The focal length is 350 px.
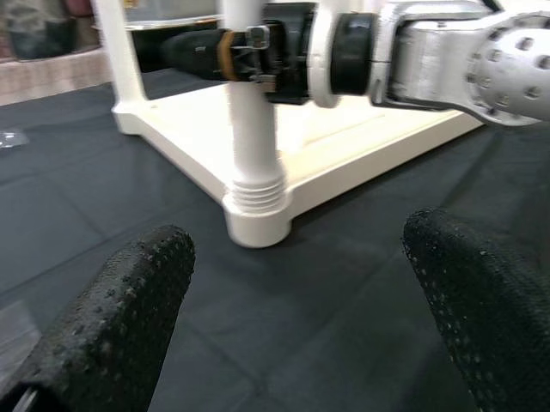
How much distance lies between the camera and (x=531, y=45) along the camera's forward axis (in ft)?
0.51

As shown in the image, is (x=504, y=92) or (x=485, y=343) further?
(x=504, y=92)

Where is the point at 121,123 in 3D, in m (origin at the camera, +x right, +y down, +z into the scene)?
(-0.207, -0.110, 0.460)

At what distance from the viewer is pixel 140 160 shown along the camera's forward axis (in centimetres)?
39.6

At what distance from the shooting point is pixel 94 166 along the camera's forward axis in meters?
0.39

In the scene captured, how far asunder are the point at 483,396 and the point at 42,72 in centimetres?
125.2

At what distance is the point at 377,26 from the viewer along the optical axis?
18.4 cm

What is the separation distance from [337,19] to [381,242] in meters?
0.16

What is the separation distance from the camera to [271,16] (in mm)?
190

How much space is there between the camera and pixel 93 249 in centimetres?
27.4

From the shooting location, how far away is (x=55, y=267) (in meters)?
0.26

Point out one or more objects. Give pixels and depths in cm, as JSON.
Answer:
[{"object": "socket", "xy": [256, 215], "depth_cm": 25.9}]

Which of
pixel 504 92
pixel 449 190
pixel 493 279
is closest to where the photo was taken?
pixel 493 279

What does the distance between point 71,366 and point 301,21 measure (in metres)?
0.19

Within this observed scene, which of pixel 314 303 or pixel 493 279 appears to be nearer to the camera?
pixel 493 279

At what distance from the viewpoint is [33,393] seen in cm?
5.4

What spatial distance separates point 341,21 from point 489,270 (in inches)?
6.39

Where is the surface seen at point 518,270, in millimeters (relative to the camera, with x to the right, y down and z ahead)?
(46, 13, 67)
